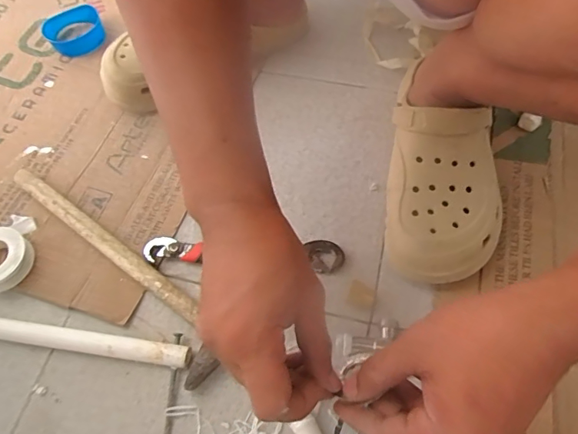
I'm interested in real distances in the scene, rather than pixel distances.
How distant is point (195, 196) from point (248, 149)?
0.150 feet

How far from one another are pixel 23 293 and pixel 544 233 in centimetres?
54.8

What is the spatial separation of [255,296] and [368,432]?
10.8 centimetres

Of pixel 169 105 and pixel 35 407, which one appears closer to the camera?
pixel 169 105

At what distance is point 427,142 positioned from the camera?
43.4 cm

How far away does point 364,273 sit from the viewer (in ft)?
1.503

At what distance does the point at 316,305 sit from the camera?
0.286 metres

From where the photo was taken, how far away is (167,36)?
27.7 cm

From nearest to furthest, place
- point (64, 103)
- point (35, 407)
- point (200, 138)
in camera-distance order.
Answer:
point (200, 138), point (35, 407), point (64, 103)

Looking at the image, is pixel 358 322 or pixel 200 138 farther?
pixel 358 322

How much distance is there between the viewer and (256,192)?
0.284 meters

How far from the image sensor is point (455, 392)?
22.4 centimetres

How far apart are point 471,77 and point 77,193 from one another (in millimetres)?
433

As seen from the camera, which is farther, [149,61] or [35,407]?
[35,407]

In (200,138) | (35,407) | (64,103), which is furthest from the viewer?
(64,103)

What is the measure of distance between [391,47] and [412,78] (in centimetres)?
10.1

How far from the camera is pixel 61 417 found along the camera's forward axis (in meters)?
0.411

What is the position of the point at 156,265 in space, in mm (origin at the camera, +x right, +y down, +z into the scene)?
(-140, 52, 471)

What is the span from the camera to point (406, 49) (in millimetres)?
589

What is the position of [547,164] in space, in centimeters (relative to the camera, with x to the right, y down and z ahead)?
(29.5, -6.0, 49.2)

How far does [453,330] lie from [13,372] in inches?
16.26

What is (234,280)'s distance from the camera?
0.257 metres

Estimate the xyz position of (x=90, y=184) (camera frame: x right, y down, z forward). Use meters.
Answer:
(-0.231, -0.038, 0.521)
